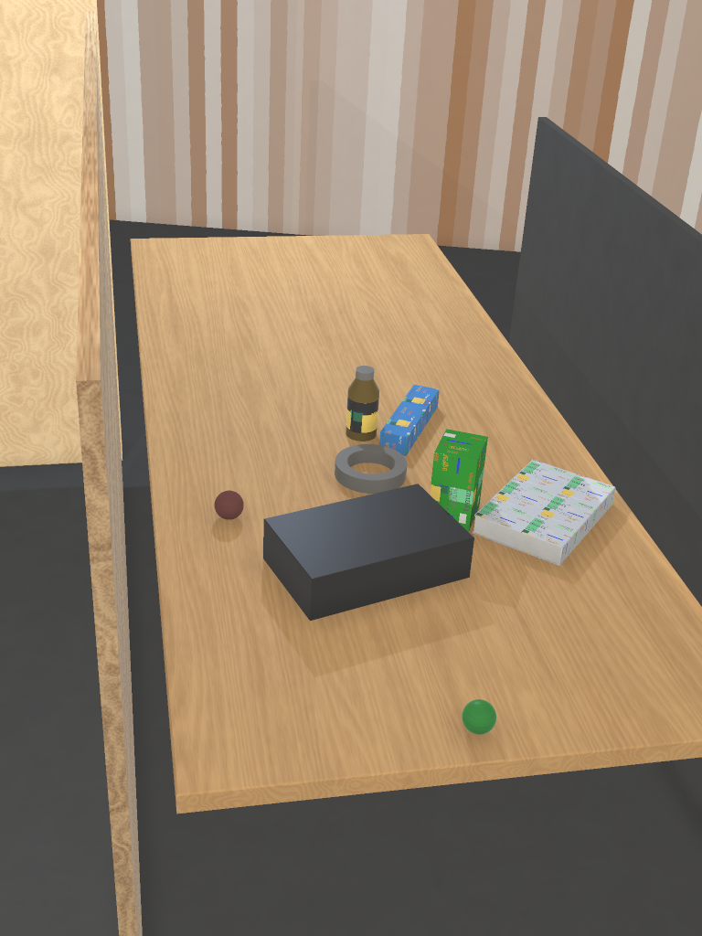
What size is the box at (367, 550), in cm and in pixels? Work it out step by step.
Actual span ~ 26.7 cm
Endpoints: (274, 572), (464, 528)
Apparent span = sqrt((464 - 274)**2 + (572 - 528)**2) = 195 px
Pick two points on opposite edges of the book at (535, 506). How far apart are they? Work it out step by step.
Actual span ~ 14.8 cm
Endpoints: (497, 492), (591, 528)
Apparent span = sqrt((591 - 497)**2 + (528 - 492)**2) = 101 px
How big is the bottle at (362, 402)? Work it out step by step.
Actual span ~ 12.6 cm
Endpoints: (360, 441), (365, 366)
Apparent span = sqrt((365 - 360)**2 + (441 - 366)**2) = 75 px
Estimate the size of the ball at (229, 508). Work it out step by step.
Actual span ~ 4.1 cm
Endpoints: (229, 491), (229, 519)
Apparent span = 519 - 491 = 28 px
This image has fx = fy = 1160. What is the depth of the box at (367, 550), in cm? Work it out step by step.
Depth = focal length * actual span / apparent span = 1160 * 26.7 / 195 = 158.8 cm
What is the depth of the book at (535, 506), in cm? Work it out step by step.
Depth = focal length * actual span / apparent span = 1160 * 14.8 / 101 = 170.0 cm
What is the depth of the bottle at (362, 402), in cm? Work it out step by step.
Depth = focal length * actual span / apparent span = 1160 * 12.6 / 75 = 194.9 cm
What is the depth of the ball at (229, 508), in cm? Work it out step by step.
Depth = focal length * actual span / apparent span = 1160 * 4.1 / 28 = 169.9 cm
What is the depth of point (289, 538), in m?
1.545
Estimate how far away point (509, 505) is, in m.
1.715
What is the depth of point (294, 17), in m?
4.398
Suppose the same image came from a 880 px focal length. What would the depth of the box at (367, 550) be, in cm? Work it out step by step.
Depth = focal length * actual span / apparent span = 880 * 26.7 / 195 = 120.5 cm
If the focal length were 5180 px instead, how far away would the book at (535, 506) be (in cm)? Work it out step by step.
Depth = focal length * actual span / apparent span = 5180 * 14.8 / 101 = 759.0 cm
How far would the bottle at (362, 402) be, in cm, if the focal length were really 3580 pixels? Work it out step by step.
Depth = focal length * actual span / apparent span = 3580 * 12.6 / 75 = 601.4 cm
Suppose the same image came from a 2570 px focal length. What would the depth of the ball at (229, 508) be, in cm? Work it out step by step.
Depth = focal length * actual span / apparent span = 2570 * 4.1 / 28 = 376.3 cm
